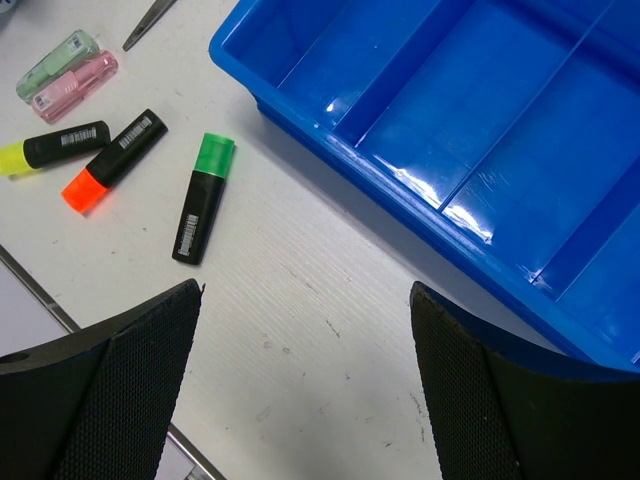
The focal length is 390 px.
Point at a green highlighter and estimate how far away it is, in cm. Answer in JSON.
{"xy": [210, 174], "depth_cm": 30.8}
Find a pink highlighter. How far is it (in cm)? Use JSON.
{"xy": [56, 99], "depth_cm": 34.1}
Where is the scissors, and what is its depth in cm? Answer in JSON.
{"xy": [143, 25], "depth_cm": 34.5}
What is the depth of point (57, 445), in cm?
7.0
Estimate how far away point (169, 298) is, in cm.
12.4
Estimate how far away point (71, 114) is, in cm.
35.1
